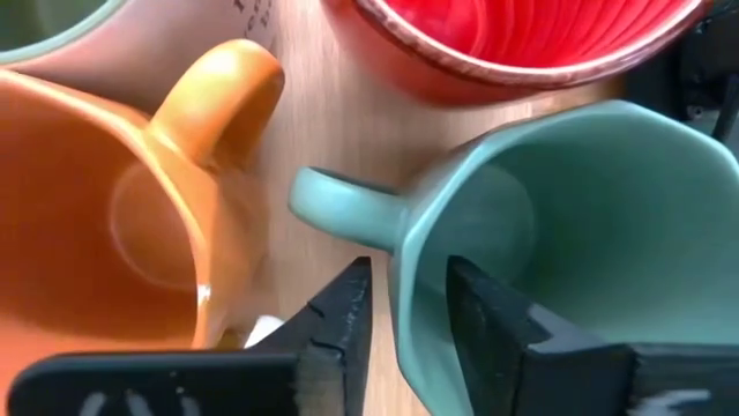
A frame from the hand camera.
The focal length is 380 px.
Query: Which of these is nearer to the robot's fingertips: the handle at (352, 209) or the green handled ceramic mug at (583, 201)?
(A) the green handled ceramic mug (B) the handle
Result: (B)
